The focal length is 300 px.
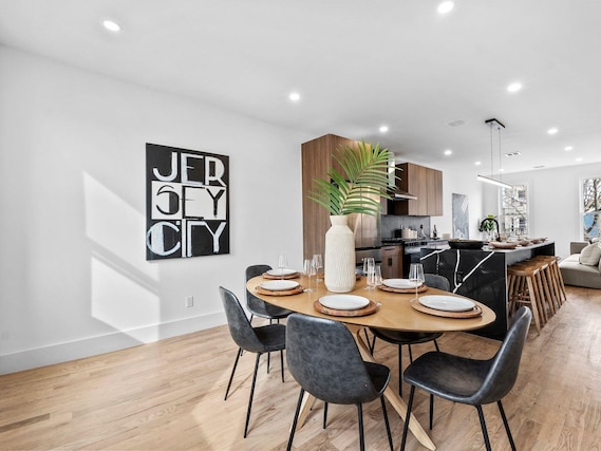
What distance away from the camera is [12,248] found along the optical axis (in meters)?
2.53

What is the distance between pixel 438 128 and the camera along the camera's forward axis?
433 cm

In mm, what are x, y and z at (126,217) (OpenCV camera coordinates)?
(-1699, -83, 3014)

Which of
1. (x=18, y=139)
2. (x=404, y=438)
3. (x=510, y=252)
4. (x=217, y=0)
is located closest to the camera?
(x=404, y=438)

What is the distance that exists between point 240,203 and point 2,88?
224 cm

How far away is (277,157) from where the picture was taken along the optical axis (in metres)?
4.13

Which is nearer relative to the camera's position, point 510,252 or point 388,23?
point 388,23

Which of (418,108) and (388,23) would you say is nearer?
(388,23)

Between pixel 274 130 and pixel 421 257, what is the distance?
8.26ft

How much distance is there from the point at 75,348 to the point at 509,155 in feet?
24.5

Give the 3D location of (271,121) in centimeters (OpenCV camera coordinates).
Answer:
(-37, -137, 401)

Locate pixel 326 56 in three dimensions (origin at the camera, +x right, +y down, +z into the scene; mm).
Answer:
(227, -1429, 2544)

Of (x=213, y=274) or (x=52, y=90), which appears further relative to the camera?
(x=213, y=274)

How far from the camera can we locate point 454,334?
330 cm

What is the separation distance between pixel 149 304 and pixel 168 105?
2.11 m

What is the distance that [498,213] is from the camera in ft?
28.1

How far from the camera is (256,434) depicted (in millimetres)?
1745

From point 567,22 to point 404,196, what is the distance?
3452mm

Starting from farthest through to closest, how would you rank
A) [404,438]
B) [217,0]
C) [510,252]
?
[510,252] → [217,0] → [404,438]

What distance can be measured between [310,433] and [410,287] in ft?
3.43

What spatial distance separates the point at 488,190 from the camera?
874 centimetres

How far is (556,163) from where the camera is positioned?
6777mm

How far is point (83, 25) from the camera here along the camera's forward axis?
7.40 feet
